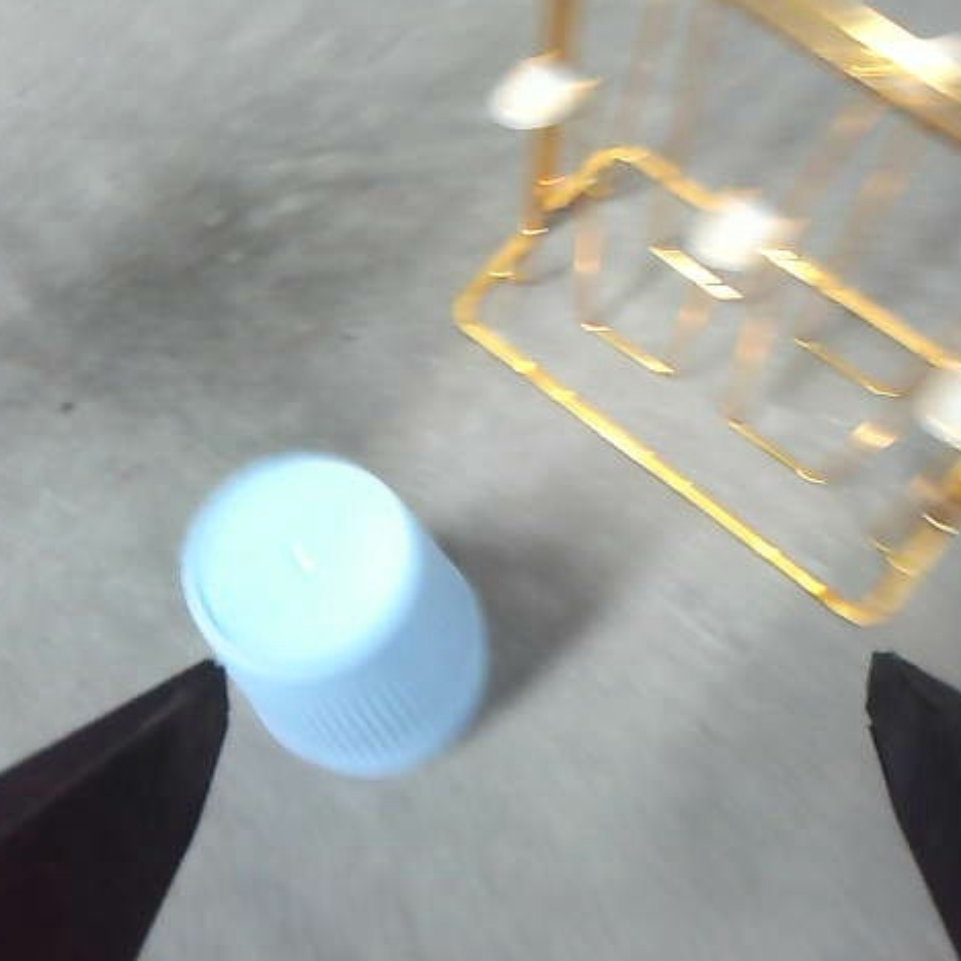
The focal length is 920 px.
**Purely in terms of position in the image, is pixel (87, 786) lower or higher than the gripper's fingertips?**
lower

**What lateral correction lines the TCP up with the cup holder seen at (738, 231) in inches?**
2.2 to the right

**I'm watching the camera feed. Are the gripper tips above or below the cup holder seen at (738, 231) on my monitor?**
below

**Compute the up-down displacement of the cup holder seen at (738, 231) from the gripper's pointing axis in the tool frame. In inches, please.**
1.5 up

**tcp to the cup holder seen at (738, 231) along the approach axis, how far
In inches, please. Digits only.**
6.8

